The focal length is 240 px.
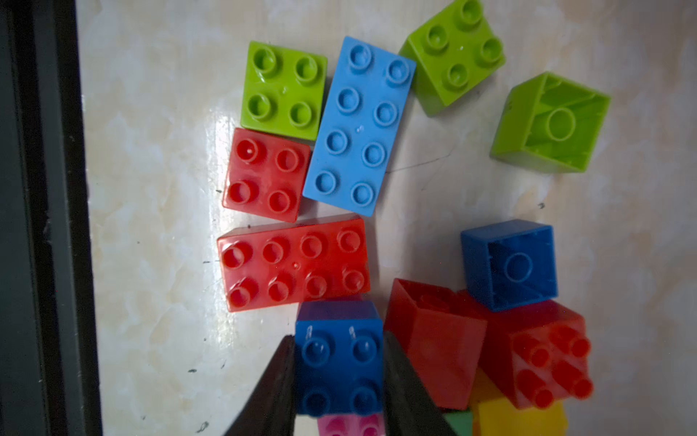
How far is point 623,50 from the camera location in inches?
4.95

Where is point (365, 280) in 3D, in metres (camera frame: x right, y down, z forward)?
(0.012, 0.029, 0.108)

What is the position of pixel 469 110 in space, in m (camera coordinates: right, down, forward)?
(0.066, -0.047, 0.123)

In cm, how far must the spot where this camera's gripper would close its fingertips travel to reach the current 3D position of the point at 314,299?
2.2

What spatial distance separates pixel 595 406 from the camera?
0.482ft

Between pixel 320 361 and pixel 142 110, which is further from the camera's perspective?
pixel 142 110

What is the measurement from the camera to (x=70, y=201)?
0.115 metres

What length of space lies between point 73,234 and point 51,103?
5.6 cm

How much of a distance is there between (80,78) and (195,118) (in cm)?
5.3

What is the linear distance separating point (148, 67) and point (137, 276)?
0.094 m

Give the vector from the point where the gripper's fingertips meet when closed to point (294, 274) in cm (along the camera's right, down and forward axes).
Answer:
(-2.0, -2.4, 1.1)

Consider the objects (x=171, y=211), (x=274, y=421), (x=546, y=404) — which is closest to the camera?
(x=274, y=421)

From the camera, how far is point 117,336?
12.4 centimetres

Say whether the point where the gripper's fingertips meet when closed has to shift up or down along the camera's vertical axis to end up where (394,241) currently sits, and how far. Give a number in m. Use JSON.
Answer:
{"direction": "up", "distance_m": 0.035}

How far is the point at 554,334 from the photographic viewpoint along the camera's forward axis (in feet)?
0.318

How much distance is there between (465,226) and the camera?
130mm

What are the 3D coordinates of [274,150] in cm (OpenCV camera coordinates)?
(-2.7, -2.3, 10.1)

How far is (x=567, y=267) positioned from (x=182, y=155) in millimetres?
211

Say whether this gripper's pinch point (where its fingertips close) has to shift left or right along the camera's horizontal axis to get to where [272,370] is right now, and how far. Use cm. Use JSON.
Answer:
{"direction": "left", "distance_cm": 2.1}

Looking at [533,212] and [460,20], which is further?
[533,212]

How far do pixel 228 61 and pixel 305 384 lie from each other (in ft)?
0.427

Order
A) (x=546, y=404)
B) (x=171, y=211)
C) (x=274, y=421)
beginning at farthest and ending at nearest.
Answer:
(x=171, y=211) → (x=546, y=404) → (x=274, y=421)

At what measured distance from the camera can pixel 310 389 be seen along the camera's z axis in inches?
3.19

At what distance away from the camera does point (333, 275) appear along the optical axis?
4.19 inches

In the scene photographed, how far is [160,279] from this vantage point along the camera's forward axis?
0.123 metres

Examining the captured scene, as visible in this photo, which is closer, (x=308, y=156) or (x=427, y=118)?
(x=308, y=156)

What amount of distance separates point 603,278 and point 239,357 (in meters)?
0.206
